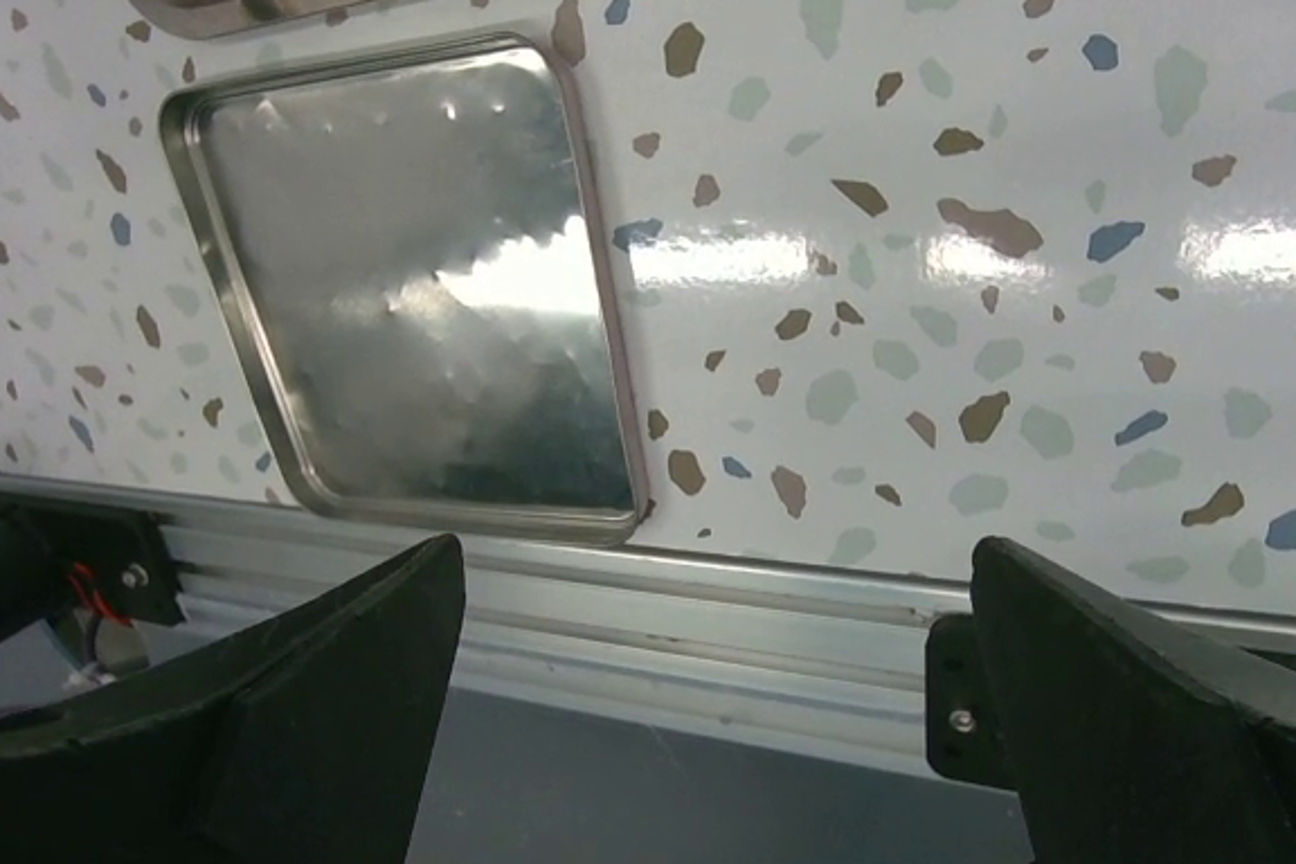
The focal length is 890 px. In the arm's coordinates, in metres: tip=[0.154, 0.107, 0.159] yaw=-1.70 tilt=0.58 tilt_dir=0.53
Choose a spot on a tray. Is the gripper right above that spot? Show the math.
Tray: at (394, 219)
Where the gripper would land: (901, 322)
Gap right in the image ≈ -0.192 m
Gap up in the image ≈ 0.020 m
Image right, in the arm's axes = (cos(yaw), sin(yaw)) = (cos(-1.70), sin(-1.70)) = (-0.129, -0.992)
Image up, in the arm's axes = (-sin(yaw), cos(yaw)) = (0.992, -0.129)
Move = gap right · image right + gap up · image up = -0.192 · (-0.129, -0.992) + 0.020 · (0.992, -0.129) = (0.045, 0.188) m
Target = tip + move = (0.154, 0.107) + (0.045, 0.188) = (0.199, 0.295) m
Length of the move = √(0.045² + 0.188²) = 0.193 m
Lined up (within 0.02 m)? 0.193 ≥ 0.02, so no
